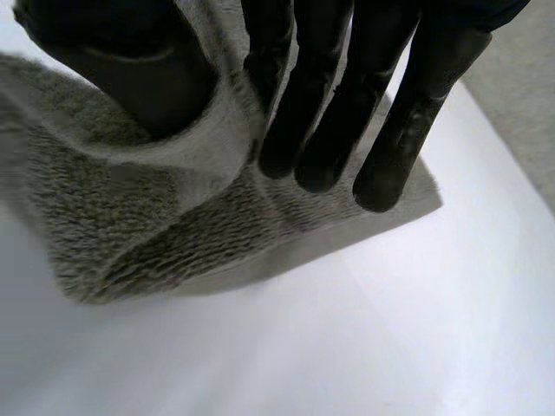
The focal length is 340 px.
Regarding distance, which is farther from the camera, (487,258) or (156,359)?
(487,258)

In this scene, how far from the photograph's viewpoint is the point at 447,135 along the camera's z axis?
0.451m

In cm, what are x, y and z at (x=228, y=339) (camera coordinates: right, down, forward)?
(-2.3, 6.7, 17.0)

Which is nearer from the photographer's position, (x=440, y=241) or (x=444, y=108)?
(x=440, y=241)

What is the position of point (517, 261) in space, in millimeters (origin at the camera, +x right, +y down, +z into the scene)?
(301, 70, 420)

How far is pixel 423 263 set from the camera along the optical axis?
0.957 ft

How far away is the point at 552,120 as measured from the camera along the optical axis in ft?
1.820

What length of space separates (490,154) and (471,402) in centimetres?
40.5

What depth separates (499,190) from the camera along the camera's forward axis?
0.490 meters

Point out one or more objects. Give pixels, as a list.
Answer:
- towel (131, 235)

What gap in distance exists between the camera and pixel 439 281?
0.296 meters

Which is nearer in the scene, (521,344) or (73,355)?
(73,355)

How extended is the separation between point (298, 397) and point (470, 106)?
57.6cm

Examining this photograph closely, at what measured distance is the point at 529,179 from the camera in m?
0.607

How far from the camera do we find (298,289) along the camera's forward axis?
20.5cm

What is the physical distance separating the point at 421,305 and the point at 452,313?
0.147 ft

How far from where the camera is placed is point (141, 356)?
14.7cm

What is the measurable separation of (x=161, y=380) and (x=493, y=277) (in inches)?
14.04
